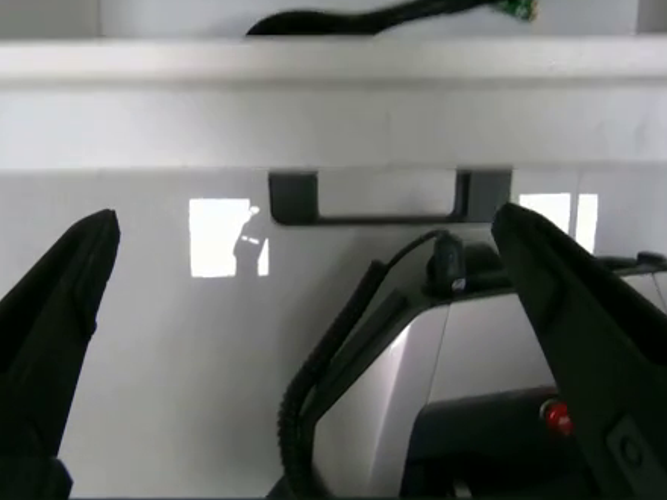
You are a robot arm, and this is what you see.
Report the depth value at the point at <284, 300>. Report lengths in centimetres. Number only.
29.0
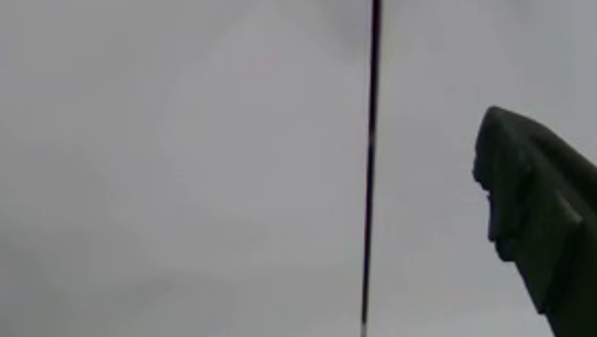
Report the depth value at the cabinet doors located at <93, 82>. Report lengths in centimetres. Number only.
36.7
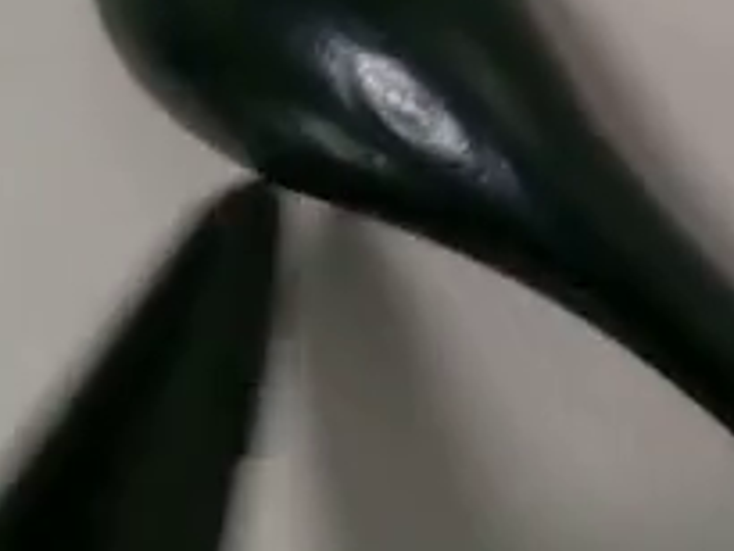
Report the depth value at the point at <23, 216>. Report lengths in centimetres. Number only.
14.8
